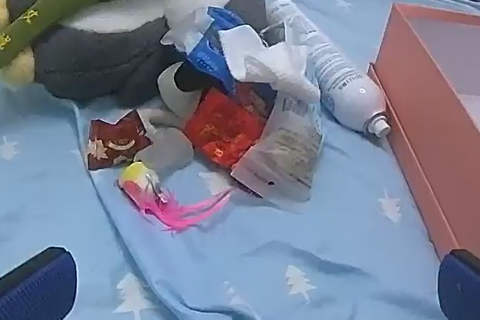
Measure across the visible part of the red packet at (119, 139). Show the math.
True size ≈ 5.6 cm
Opposite edges: (86, 147), (145, 134)
Size in pixels = √((145 − 86)² + (147 − 134)²) = 60 px
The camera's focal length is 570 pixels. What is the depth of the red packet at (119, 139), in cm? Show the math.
Depth = focal length × true size / size in pixels = 570 × 5.6 / 60 = 53.2 cm
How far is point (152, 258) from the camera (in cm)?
43.1
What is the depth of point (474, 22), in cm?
66.5
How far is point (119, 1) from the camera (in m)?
0.565
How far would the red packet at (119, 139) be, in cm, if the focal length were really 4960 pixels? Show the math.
Depth = focal length × true size / size in pixels = 4960 × 5.6 / 60 = 462.9 cm
